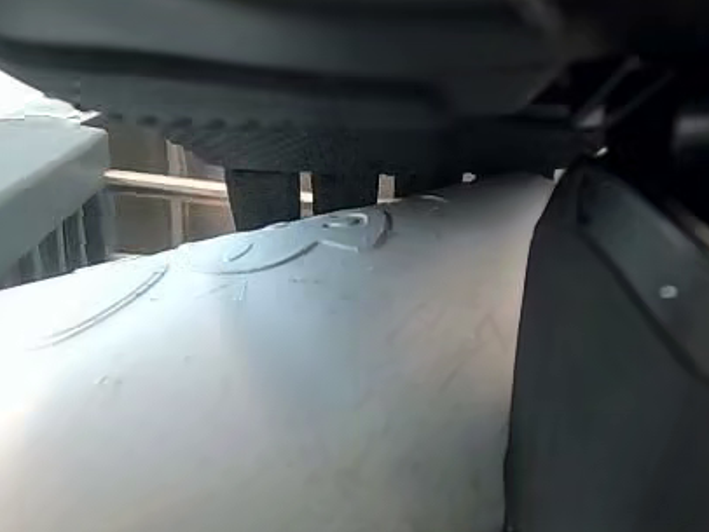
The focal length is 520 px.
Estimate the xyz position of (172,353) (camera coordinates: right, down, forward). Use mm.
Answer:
(-24, 12, 70)

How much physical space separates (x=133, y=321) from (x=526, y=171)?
0.198ft

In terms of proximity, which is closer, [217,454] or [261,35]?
[261,35]

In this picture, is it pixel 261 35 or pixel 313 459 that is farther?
pixel 313 459

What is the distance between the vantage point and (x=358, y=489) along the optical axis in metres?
0.08

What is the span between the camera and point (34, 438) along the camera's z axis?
70 mm

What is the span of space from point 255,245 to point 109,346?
0.02m

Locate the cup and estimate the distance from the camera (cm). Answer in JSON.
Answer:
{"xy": [187, 447], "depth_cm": 7.2}

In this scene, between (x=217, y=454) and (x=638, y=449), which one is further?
(x=217, y=454)

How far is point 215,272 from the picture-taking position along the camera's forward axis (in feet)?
0.25

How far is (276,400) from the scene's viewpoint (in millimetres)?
75

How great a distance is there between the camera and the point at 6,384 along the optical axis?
0.230 feet

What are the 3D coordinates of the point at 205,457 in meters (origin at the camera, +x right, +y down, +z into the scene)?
(-0.021, 0.027, 0.073)

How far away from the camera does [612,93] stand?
5.3 centimetres

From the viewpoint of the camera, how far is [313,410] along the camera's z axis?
0.247 feet

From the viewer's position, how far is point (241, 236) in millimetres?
81

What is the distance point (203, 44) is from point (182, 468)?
0.177ft

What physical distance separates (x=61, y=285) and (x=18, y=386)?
16 mm
